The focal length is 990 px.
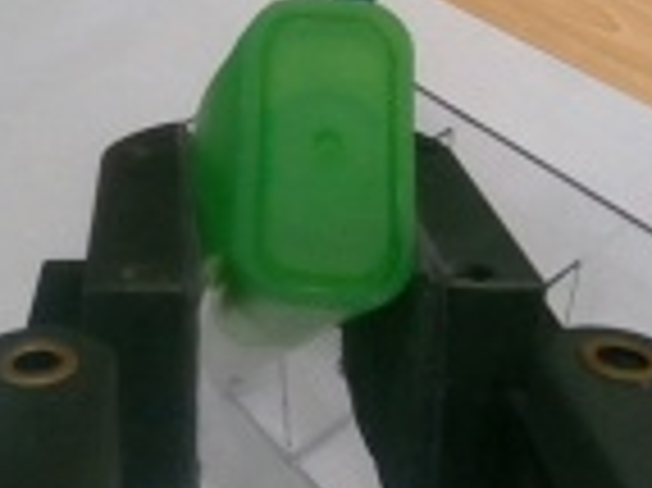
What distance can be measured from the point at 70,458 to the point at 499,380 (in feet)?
0.117

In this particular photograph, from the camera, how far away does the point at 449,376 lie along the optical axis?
3.18 inches

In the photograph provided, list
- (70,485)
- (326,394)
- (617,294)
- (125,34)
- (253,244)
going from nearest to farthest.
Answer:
(70,485) < (253,244) < (617,294) < (326,394) < (125,34)

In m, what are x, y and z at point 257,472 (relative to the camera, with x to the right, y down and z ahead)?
(-0.021, 0.066, 0.297)

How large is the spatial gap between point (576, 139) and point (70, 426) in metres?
0.351

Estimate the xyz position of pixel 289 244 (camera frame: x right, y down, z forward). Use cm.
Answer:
(-0.3, 0.0, 8.3)

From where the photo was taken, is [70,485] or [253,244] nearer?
[70,485]

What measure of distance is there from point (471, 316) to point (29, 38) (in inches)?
16.11

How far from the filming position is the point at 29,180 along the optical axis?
1.260 feet

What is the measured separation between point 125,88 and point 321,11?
349mm

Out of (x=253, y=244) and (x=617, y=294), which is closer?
(x=253, y=244)

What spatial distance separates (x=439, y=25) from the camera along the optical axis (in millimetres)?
446

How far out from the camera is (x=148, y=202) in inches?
3.46

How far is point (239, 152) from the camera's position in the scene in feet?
0.277

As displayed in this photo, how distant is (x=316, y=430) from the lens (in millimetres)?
301

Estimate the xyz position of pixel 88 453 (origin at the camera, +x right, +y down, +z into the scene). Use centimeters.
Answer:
(-1.5, 1.3, 6.2)

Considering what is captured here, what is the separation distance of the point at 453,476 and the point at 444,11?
0.392 m

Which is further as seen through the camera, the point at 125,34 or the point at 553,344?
the point at 125,34

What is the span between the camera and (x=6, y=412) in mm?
64

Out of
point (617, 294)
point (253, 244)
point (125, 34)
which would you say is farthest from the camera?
point (125, 34)

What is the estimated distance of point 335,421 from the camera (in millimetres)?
304

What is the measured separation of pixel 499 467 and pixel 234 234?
2.8 cm

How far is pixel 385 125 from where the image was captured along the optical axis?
3.39 inches
